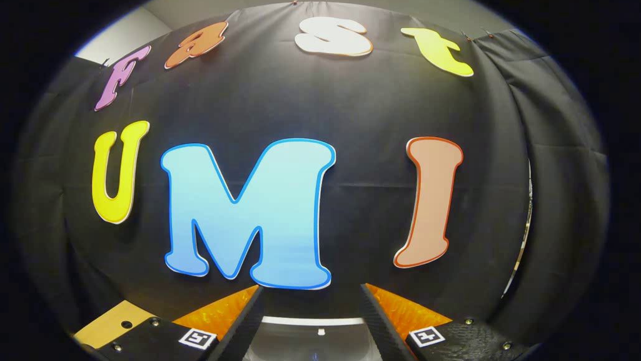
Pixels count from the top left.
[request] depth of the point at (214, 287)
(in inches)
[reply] I'd estimate 12.0 in.
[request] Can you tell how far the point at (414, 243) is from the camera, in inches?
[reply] I'd say 13.0 in.
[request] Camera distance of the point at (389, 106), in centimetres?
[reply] Depth: 34.1 cm.
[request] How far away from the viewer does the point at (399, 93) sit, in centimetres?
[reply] 34.6 cm or so.
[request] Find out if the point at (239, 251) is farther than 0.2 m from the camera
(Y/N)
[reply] Y
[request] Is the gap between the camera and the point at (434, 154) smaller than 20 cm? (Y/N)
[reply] N
